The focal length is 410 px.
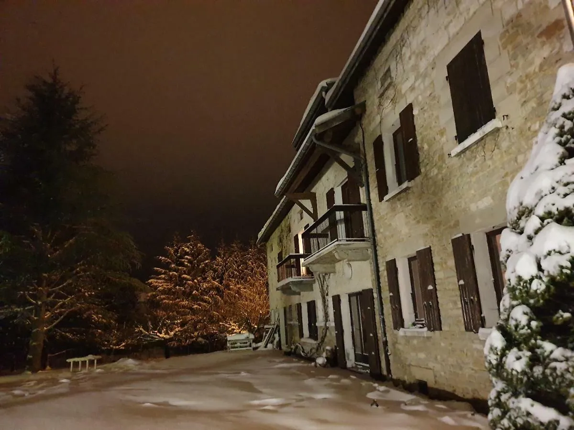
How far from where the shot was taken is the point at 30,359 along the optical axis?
1500cm

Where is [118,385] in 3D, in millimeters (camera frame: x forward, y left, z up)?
(9969, 4093, -4151)

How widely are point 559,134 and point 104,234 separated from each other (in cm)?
1709

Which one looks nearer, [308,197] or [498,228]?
[498,228]

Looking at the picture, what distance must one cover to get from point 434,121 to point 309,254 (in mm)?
7247

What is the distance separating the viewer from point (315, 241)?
13.0m

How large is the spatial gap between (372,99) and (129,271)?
1351 cm

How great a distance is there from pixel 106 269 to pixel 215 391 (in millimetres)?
11324

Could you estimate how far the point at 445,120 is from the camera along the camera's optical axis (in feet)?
23.0

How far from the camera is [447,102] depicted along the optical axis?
6.94 meters

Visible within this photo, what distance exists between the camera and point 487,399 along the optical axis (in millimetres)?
5992

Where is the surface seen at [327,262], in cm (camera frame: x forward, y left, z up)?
(1202, -120, -138)

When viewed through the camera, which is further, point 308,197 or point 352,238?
point 308,197

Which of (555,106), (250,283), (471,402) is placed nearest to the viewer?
(555,106)

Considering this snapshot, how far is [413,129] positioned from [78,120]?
1488 cm

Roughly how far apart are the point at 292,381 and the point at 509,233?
683 cm

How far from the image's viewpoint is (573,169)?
3.60 m

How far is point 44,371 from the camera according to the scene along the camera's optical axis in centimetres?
1484

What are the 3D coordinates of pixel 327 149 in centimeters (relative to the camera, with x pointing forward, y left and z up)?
(1112, -109, 177)

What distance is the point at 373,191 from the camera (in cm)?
979

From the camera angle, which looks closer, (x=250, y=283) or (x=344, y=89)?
(x=344, y=89)

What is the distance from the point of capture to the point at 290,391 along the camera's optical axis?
27.0 feet

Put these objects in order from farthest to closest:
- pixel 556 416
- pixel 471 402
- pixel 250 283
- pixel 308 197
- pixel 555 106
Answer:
1. pixel 250 283
2. pixel 308 197
3. pixel 471 402
4. pixel 555 106
5. pixel 556 416
